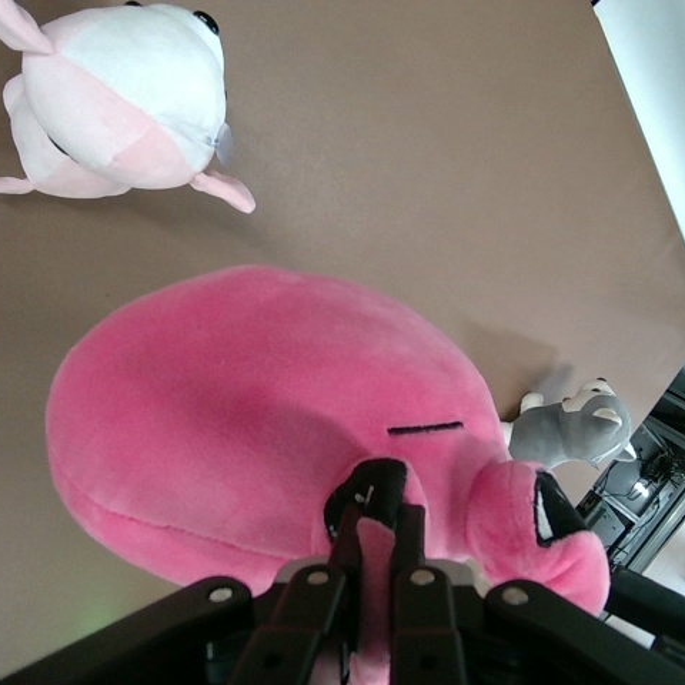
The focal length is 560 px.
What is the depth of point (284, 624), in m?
0.10
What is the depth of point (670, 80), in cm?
77.2
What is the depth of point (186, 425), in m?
0.18
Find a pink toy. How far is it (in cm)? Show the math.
Position in the image: (221, 407)
Opposite edges: (47, 416), (504, 445)
Size in pixels = √((504 − 47)² + (445 − 416)²) = 458 px
True size ≈ 15.3 cm
Depth = focal length × true size ÷ size in pixels = 560 × 15.3 ÷ 458 = 18.7 cm
